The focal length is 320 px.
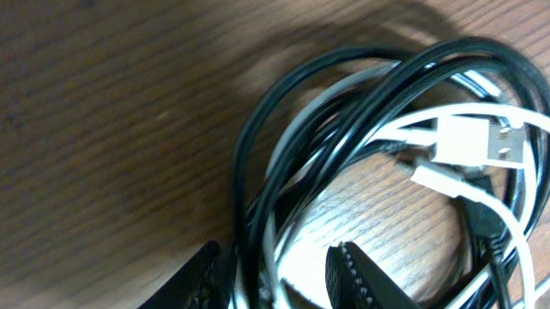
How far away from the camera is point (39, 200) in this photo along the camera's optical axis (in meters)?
0.093

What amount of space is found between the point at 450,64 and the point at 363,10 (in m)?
0.034

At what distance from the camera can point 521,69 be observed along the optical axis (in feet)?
0.384

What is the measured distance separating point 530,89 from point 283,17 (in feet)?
0.326

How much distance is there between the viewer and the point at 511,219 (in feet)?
0.399

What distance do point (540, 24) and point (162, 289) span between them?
0.165 meters

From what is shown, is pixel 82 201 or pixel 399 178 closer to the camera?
pixel 82 201

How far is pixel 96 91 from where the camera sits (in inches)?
3.62

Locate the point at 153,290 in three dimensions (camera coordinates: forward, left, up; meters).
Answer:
(0.105, 0.039, -0.044)

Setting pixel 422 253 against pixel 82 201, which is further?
pixel 422 253

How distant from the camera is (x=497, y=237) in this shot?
0.127m

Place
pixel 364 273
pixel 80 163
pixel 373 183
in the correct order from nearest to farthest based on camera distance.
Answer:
pixel 364 273
pixel 80 163
pixel 373 183

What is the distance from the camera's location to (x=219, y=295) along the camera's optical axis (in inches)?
3.47

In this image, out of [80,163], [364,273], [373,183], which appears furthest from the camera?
[373,183]

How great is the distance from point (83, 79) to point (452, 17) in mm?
126

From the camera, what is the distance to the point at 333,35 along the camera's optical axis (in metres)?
0.106

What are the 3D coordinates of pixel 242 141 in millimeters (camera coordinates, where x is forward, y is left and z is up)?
(102, 10, 4)

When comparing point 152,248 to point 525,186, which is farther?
point 525,186

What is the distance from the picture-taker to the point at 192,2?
0.094m

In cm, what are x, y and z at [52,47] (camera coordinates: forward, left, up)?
(8.7, 6.1, 2.9)

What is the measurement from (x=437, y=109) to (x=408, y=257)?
6.2cm

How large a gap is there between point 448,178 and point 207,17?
9.7 centimetres

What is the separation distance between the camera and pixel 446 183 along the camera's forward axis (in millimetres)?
114
